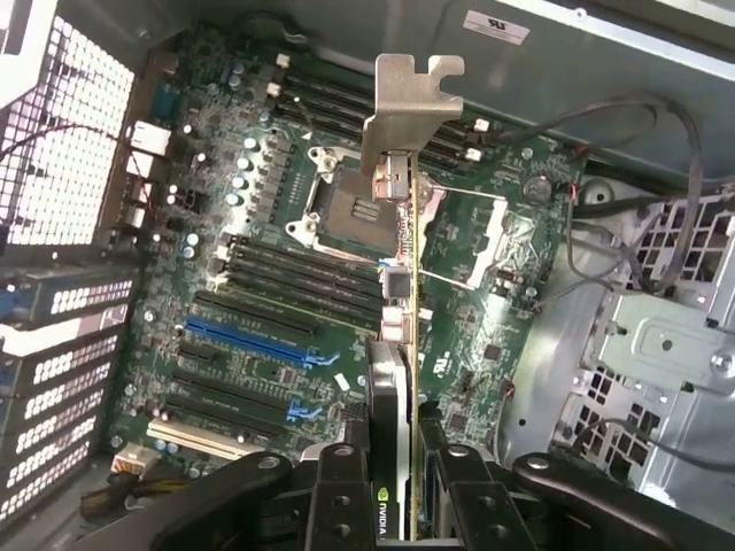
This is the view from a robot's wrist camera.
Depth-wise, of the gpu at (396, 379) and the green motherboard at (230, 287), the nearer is the gpu.
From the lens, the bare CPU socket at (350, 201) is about 32.5 centimeters away.
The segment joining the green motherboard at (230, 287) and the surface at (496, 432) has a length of 22.4 centimeters.
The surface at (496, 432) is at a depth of 34.3 centimeters.
